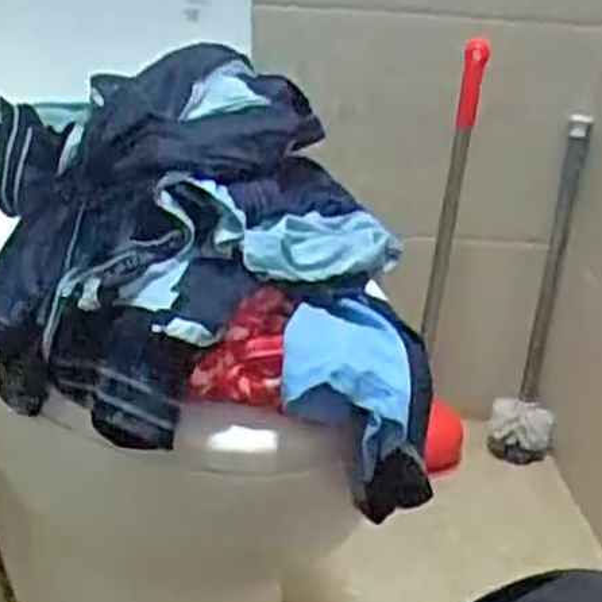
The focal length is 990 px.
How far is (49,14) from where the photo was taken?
104.7 centimetres

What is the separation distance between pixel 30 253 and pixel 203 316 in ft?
0.399

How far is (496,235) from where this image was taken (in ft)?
4.296

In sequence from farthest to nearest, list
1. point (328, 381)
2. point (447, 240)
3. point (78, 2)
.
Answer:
point (447, 240) → point (78, 2) → point (328, 381)

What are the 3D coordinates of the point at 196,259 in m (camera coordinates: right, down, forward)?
(-0.066, -0.026, 0.617)

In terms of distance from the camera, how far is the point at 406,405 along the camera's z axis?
616mm

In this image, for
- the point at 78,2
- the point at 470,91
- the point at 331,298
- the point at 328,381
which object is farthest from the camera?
the point at 470,91

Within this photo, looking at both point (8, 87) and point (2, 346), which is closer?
point (2, 346)

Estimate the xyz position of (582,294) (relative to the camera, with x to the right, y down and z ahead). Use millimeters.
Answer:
(377, -9, 1340)

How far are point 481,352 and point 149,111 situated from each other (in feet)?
2.913

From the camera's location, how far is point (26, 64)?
116.9 cm

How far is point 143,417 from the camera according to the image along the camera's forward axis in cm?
60.7

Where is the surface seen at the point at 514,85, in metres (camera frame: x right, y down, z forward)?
(0.248, -0.249, 1.146)

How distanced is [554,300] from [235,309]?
0.809m

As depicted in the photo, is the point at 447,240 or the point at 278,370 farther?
the point at 447,240

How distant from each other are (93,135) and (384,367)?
9.61 inches

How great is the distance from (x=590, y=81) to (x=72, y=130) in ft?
2.485

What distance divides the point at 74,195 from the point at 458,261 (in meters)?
0.766

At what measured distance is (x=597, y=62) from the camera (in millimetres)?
1203

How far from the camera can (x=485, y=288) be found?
1.366 metres

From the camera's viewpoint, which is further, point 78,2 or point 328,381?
point 78,2

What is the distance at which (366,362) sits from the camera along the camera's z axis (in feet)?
2.050

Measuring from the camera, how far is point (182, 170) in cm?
63.3
